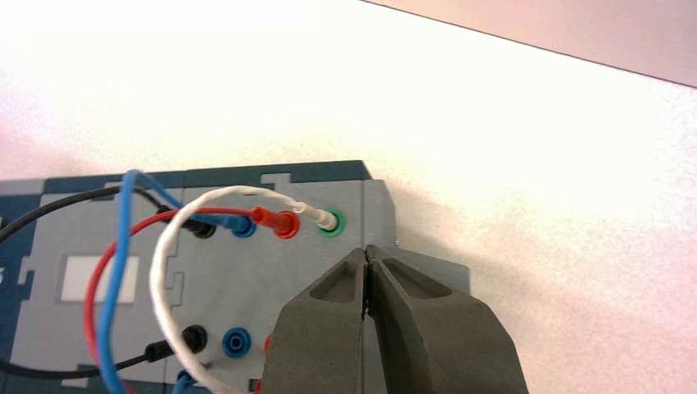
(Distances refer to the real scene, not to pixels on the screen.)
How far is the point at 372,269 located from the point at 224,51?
277 millimetres

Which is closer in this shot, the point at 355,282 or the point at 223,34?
the point at 355,282

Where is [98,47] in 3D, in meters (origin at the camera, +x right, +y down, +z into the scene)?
(-0.253, -0.151, 0.352)

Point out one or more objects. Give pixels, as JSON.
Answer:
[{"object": "looped wires", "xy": [158, 272]}]

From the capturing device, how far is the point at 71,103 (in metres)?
0.344

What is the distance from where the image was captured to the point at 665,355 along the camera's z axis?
201 mm

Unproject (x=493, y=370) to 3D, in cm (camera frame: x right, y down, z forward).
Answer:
(2.9, 3.5, 7.0)

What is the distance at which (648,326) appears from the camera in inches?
8.08

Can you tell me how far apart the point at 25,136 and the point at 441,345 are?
1.479ft

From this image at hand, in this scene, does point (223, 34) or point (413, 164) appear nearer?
point (413, 164)

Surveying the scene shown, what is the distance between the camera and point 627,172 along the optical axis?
0.734 feet

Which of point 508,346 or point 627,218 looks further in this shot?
point 627,218

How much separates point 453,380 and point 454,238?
0.178m

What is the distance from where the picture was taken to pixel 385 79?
0.900 feet

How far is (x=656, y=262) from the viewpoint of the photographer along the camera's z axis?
0.211m

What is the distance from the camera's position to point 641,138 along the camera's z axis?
0.226 metres

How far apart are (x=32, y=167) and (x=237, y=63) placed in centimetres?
23.2

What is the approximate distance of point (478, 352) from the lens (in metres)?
0.070
